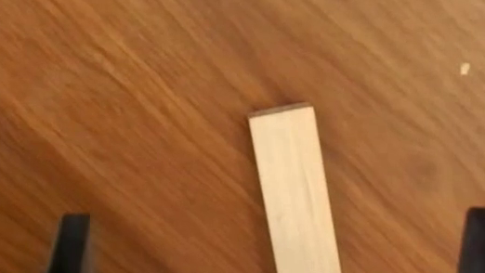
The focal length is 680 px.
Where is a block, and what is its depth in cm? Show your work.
Pixel: (286, 142)
Endpoints: (264, 205), (327, 194)
Size in pixels = sqrt((327 - 264)^2 + (205 - 194)^2) = 64 px
Physical size ≈ 3.0 cm
Distance = focal length * physical size / size in pixels = 680 * 3.0 / 64 = 31.9 cm
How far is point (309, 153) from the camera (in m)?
0.313
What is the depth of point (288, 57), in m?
0.319
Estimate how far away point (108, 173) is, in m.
0.339
